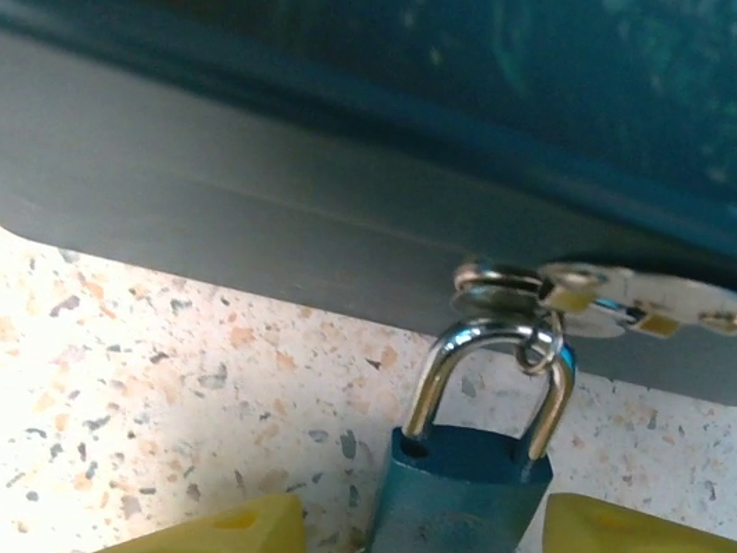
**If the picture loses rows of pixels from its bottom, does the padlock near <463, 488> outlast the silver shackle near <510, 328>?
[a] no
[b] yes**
a

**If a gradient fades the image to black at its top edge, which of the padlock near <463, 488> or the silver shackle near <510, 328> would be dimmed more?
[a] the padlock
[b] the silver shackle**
b

